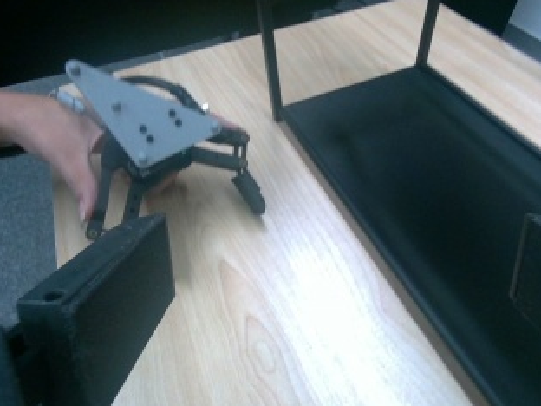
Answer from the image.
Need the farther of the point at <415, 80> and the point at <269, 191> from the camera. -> the point at <415, 80>
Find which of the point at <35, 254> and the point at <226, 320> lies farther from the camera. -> the point at <35, 254>
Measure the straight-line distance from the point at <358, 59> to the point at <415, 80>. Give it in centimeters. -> roughly 9.1 cm
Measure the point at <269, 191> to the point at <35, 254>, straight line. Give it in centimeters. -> roughly 100.6 cm
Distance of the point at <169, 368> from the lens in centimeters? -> roughly 25.5 cm
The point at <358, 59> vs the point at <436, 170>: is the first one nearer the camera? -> no
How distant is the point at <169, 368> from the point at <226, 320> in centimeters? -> roughly 4.7 cm
